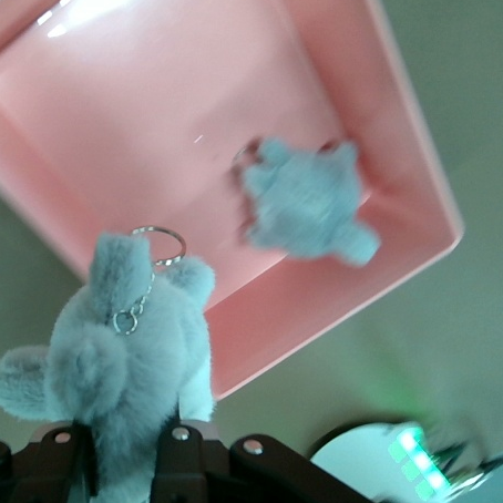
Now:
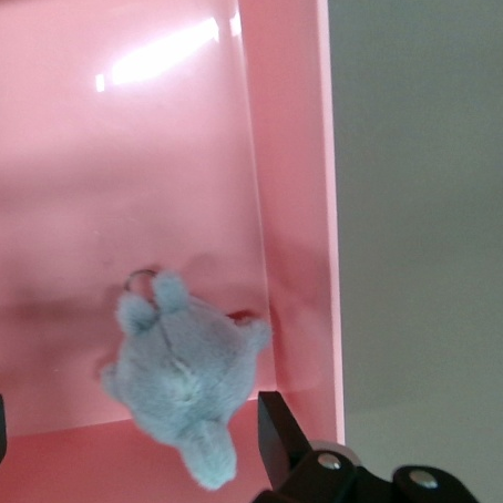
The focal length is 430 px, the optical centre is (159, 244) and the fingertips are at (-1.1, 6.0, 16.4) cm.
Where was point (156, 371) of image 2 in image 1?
[295, 206]
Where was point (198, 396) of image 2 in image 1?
[330, 208]
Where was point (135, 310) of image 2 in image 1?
[259, 175]
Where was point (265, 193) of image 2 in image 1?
[319, 55]
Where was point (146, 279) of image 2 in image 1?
[252, 153]
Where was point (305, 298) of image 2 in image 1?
[377, 106]
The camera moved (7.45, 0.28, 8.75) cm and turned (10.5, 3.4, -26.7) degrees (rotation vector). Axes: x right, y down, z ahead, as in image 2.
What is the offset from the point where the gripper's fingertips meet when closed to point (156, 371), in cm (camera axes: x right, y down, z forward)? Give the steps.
Match in image 1: (295, 206)
Lens distortion: small
Without the rotation = (295, 206) rotated by (-10.5, -3.4, 26.7) degrees = (254, 341)
Shift in x = 254 - 156 = 98 px
Pixels from centre = 254 - 159 = 95 px
Depth = (focal length * move right - pixels from centre * move ahead) / shift = (430 * 7.45 - 95 * 8.75) / 98 = (3203.5 - 831.25) / 98 = 2372.25 / 98 = 24.2 cm
Right of the camera = (x - centre x) * depth / focal length = (156 - 159) * 24.2 / 430 = -0.2 cm
Down from the camera = (y - centre y) * depth / focal length = (371 - 244) * 24.2 / 430 = 7.1 cm
From the fingertips = (right, down, depth) - fingertips = (-0.2, 7.1, 24.2) - (-1.1, 6.0, 16.4) = (0.9, 1.1, 7.8) cm
Between the fingers? no
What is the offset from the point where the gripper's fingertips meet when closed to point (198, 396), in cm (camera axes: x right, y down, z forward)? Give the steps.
Match in image 1: (330, 208)
Lens distortion: small
Without the rotation = (330, 208) rotated by (-10.5, -3.4, 26.7) degrees = (285, 359)
Shift in x = 285 - 198 = 87 px
Pixels from centre = 285 - 159 = 126 px
Depth = (focal length * move right - pixels from centre * move ahead) / shift = (430 * 7.45 - 126 * 8.75) / 87 = (3203.5 - 1102.5) / 87 = 2101 / 87 = 24.1 cm
Right of the camera = (x - centre x) * depth / focal length = (198 - 159) * 24.1 / 430 = 2.2 cm
Down from the camera = (y - centre y) * depth / focal length = (396 - 244) * 24.1 / 430 = 8.5 cm
From the fingertips = (right, down, depth) - fingertips = (2.2, 8.5, 24.1) - (-1.1, 6.0, 16.4) = (3.3, 2.5, 7.7) cm
Between the fingers? no
